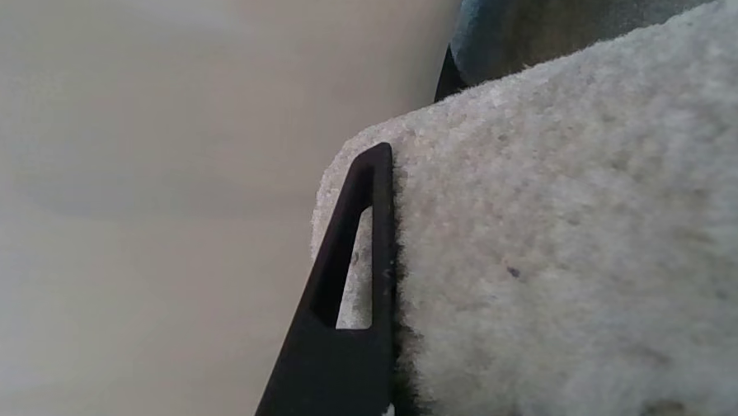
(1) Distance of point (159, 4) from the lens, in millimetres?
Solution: Maybe 166 mm.
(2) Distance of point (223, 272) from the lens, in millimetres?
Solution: Maybe 295 mm.
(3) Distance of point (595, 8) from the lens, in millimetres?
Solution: Maybe 338 mm.
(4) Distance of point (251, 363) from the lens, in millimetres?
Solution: Maybe 396 mm.
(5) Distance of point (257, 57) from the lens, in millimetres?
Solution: Maybe 191 mm.
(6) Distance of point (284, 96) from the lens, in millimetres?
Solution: Maybe 209 mm.
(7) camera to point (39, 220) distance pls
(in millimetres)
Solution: Point (39, 220) sits about 227 mm away.
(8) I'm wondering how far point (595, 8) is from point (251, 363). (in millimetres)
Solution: Best guess: 344 mm.
